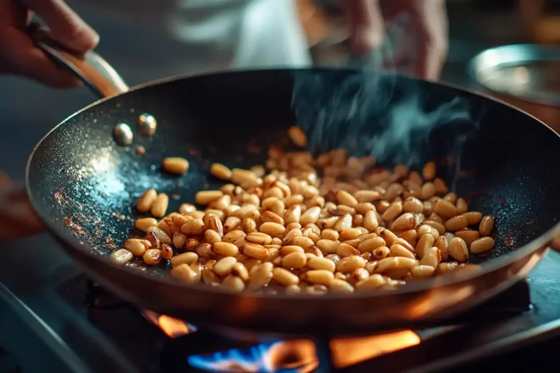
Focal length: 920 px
the toasted pine nut at 394,264 size along longest axis = 0.017 m.
distance the pile of pine nuts at 309,225 to the toasted pine nut at 394,264 = 0.059 m.
the pile of pine nuts at 309,225 max extent = 0.170 m.
the pile of pine nuts at 309,225 observed depth = 0.415 m.
